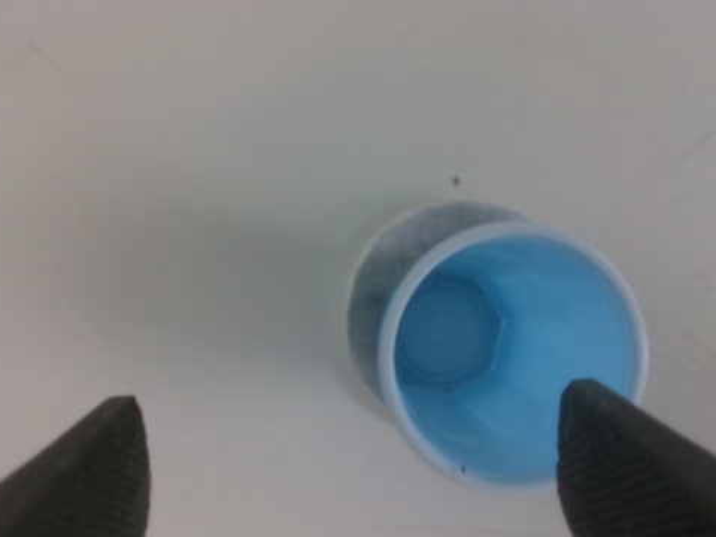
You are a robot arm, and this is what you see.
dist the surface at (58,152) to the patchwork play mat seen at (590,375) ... not in view
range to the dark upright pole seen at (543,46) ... not in view
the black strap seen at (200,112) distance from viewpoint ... can't see any black strap
